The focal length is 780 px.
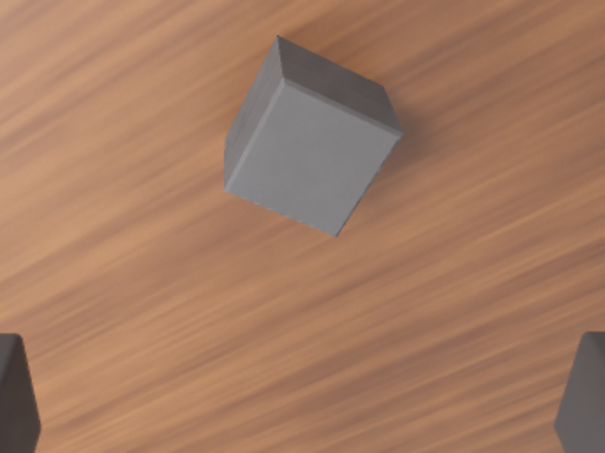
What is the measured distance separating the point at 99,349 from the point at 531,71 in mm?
175

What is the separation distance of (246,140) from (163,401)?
133mm

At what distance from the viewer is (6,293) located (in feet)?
0.873

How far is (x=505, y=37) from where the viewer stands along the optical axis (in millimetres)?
233

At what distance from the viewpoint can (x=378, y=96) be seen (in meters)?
0.225

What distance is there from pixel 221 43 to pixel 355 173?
0.184ft

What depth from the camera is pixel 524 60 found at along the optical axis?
0.237 m

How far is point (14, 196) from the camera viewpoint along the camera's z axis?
9.72 inches

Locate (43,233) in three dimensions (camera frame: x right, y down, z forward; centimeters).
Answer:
(-8.7, 0.2, 25.5)

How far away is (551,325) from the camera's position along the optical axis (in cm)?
29.1

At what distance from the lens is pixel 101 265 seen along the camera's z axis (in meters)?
0.263

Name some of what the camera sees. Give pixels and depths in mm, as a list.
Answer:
- cube (309,138): 205 mm

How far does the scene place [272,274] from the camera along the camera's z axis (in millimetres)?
270

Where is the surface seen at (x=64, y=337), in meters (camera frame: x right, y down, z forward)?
(-0.088, 0.041, 0.278)
